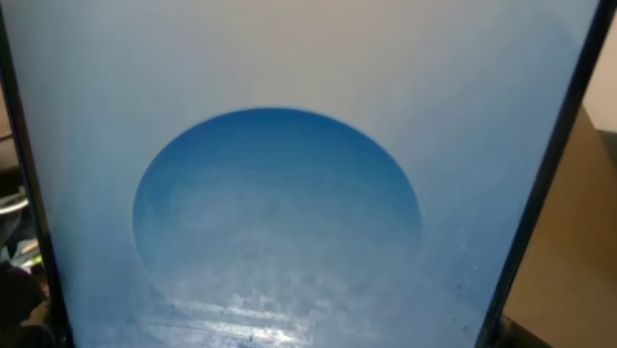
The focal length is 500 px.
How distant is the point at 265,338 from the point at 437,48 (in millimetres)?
55

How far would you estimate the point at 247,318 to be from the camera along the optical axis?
0.273ft

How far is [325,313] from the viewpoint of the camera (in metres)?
0.083

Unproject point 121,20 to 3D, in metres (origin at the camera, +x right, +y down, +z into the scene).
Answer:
(-0.023, -0.019, 0.060)

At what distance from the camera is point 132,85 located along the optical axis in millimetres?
63

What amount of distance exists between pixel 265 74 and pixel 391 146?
20 mm

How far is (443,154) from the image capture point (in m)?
0.069

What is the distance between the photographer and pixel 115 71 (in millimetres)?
63

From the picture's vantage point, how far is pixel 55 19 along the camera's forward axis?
0.196 feet

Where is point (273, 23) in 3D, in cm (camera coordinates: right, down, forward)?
(-0.4, -1.8, 6.0)

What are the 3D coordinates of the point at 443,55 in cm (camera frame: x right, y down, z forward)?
(1.7, -1.5, 6.3)

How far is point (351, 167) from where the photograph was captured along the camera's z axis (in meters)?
0.070

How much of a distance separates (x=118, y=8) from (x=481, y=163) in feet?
0.170

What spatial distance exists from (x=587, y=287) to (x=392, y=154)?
0.986m

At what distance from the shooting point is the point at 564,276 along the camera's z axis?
2.991 ft

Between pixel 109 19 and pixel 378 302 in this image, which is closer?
pixel 109 19

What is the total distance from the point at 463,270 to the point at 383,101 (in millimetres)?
31

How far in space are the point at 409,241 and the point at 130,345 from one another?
5.2 cm

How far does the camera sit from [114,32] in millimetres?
60
